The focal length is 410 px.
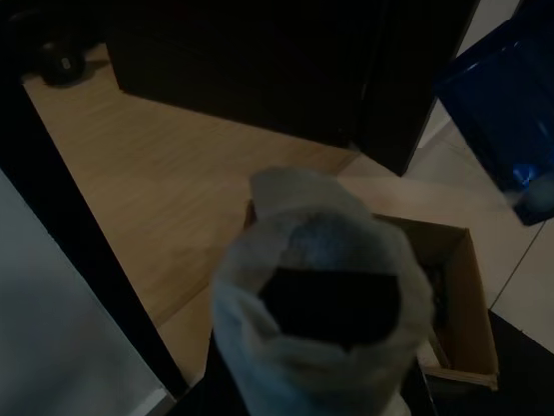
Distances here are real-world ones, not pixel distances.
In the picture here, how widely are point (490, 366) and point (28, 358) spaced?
1.958 feet

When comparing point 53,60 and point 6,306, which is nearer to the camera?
point 6,306

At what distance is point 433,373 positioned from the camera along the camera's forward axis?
2.037ft

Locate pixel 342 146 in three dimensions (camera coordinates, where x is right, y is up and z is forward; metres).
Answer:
(0.176, 0.166, 1.074)

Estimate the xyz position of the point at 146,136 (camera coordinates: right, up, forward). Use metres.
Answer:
(-0.359, 0.195, 1.082)

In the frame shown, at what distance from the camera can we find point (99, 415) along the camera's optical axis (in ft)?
1.60

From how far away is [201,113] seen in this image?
114.0 cm

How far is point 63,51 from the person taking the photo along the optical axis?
1.11m

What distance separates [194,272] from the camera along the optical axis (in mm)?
863

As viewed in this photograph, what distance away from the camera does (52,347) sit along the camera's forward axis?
1.096 ft

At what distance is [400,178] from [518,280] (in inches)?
13.76

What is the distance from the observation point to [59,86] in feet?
3.89

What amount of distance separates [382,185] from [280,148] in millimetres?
284

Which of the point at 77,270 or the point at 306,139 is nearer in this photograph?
the point at 77,270

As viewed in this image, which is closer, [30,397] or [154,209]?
[30,397]

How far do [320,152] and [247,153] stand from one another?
7.78 inches

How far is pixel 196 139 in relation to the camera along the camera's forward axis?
108.3 centimetres

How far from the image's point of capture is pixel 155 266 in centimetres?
86.8

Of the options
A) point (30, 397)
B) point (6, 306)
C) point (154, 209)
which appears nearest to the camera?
point (6, 306)

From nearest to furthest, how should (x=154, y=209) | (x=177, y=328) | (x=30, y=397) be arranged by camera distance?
(x=30, y=397) < (x=177, y=328) < (x=154, y=209)

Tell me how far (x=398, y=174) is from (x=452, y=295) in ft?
1.21

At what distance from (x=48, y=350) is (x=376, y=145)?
871 millimetres

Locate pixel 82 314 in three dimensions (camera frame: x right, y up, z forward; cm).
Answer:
(-16.5, -9.0, 33.8)
